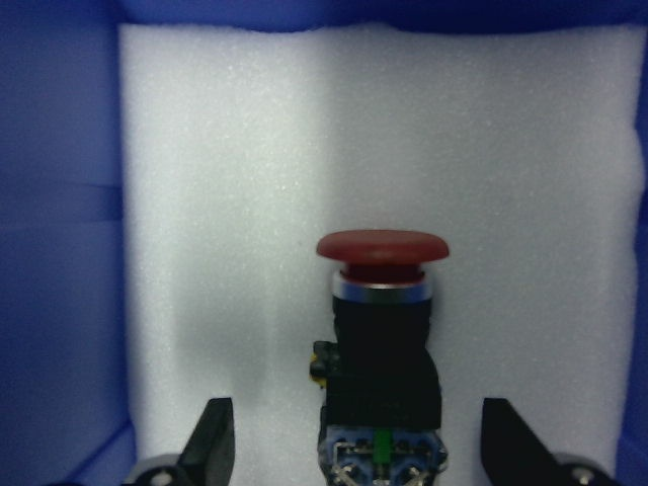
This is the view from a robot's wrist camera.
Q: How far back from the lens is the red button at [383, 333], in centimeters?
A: Its depth is about 13 cm.
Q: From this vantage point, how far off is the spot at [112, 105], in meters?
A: Depth: 0.15 m.
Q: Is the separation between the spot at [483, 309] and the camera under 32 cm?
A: Yes.
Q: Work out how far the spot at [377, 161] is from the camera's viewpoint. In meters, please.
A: Roughly 0.16 m from the viewpoint.
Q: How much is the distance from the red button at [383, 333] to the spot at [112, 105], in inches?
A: 4 in or so.
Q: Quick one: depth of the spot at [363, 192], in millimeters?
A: It's roughly 159 mm from the lens.
